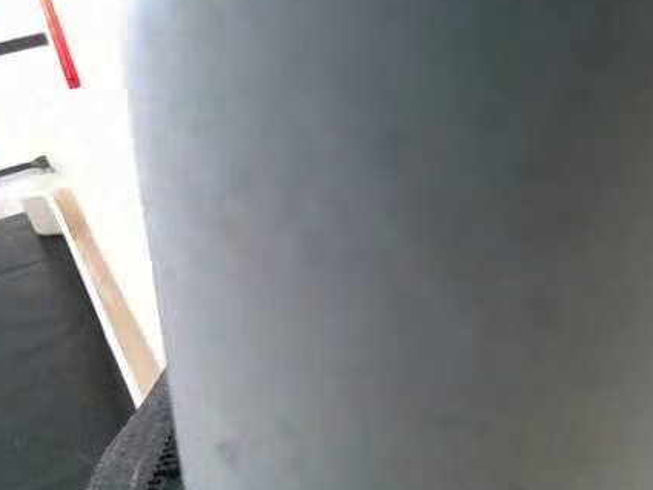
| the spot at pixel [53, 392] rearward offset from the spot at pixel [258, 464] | 30 cm |
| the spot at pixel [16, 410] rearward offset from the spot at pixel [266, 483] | 29 cm |
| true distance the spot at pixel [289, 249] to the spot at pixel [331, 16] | 2 cm |
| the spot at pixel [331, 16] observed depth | 4 cm |
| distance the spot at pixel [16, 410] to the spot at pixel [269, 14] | 37 cm |
